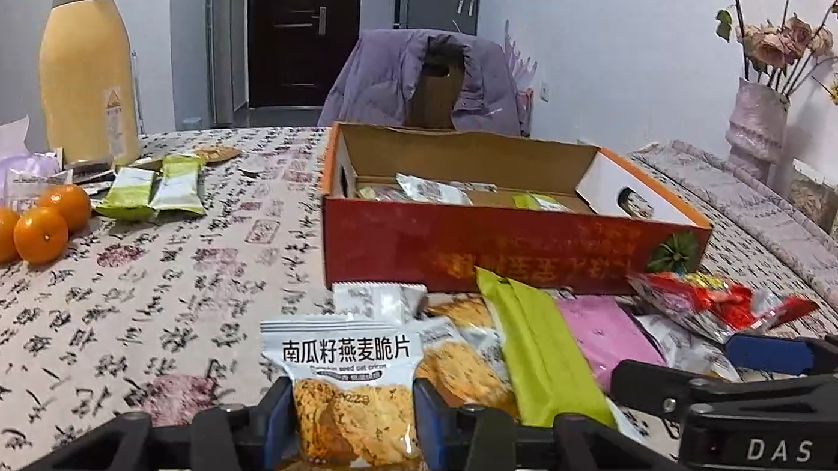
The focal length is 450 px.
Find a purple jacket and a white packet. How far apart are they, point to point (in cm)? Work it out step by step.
Purple jacket: at (373, 88), depth ≈ 119.9 cm
White packet: at (390, 302), depth ≈ 27.5 cm
Offset across the image ≈ 55.8 cm
Depth offset = 119.9 - 27.5 = 92.4 cm
Total distance = √(offset across the image² + depth offset²) = √(55.8² + 92.4²) = 107.9 cm
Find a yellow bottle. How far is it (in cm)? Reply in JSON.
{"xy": [86, 53], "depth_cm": 44.8}
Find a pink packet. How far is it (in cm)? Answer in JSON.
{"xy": [607, 334], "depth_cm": 24.8}
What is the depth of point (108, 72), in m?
0.483
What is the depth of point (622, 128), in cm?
127.6
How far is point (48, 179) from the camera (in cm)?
38.6
